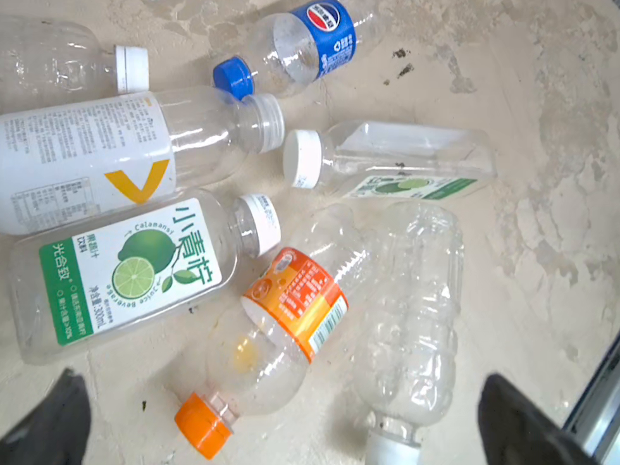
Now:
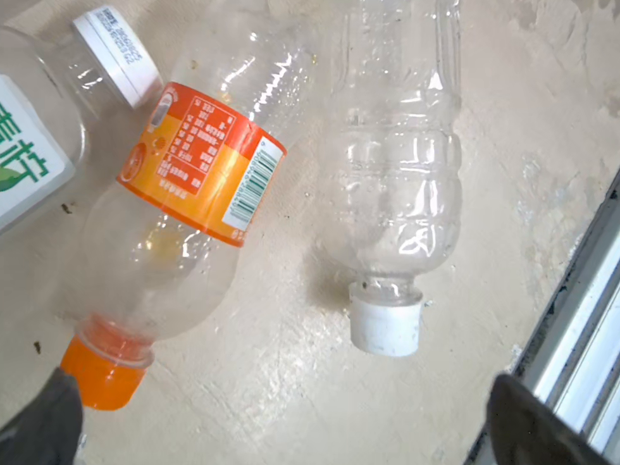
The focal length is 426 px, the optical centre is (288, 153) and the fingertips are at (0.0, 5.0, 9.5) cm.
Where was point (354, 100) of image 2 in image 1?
[390, 290]
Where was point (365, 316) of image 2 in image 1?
[379, 447]
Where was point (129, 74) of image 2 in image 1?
[266, 236]
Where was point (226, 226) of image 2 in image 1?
[309, 346]
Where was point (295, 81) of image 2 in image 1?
[362, 266]
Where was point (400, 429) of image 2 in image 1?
out of view
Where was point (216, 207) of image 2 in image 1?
[307, 331]
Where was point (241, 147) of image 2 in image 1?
[327, 298]
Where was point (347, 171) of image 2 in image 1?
[375, 341]
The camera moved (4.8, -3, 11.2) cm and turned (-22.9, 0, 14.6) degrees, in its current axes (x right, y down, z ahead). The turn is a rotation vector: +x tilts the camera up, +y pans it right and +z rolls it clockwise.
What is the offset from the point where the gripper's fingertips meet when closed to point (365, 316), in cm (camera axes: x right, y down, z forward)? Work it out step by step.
In image 1: (379, 447)
Lens distortion: small, but non-square pixels can throw off triangulation
Estimated depth ≈ 18.0 cm
Right of the camera ≈ 3.3 cm
Down from the camera ≈ 6.5 cm
Offset = (right, down, depth) - fingertips = (3.3, 6.5, 18.0) - (0.0, 5.0, 9.5) = (3.3, 1.5, 8.5) cm
Is that point where the fingertips would close? no
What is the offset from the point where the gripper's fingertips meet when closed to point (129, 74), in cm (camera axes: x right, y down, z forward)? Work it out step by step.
In image 1: (266, 236)
Lens distortion: small
Without the rotation = (266, 236) rotated by (22.9, 0, -14.6) degrees = (266, 68)
Parallax in x = 266 - 129 = 137 px
Pixels from centre = 266 - 288 = -22 px
Depth = (focal length · move right - pixels from centre · move ahead) / parallax = (426 · 4.8 - (-22) · 11.2) / 137 = (2044.8 - (-246.4)) / 137 = 2291.2 / 137 = 16.7 cm
Right of the camera ≈ -6.2 cm
Down from the camera ≈ -2.9 cm
Offset = (right, down, depth) - fingertips = (-6.2, -2.9, 16.7) - (0.0, 5.0, 9.5) = (-6.2, -7.9, 7.2) cm
Is that point where the fingertips would close? no
